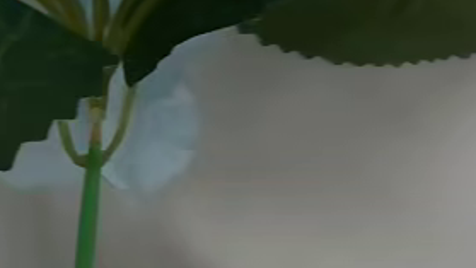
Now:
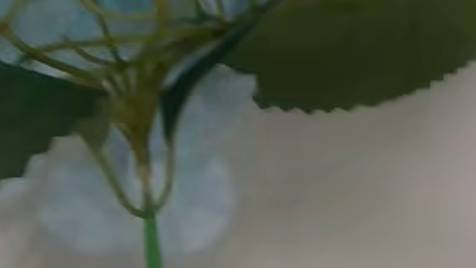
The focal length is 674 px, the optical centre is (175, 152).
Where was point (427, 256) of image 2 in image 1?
[332, 201]
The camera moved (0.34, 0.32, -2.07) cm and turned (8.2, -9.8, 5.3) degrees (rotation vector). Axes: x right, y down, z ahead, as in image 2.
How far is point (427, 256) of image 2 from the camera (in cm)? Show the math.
Same point in image 1: (332, 201)
Lens distortion: small
Corrected for the turn = (332, 201) rotated by (-8.2, 9.8, -5.3) degrees = (473, 284)
Shift in x = 473 - 427 = 46 px
Pixels from centre = 473 - 175 = 298 px
Depth = (focal length * move right - pixels from centre * move ahead) / shift = (674 * 0.34 - 298 * (-2.07)) / 46 = (229.16 - (-616.86)) / 46 = 846.02 / 46 = 18.4 cm
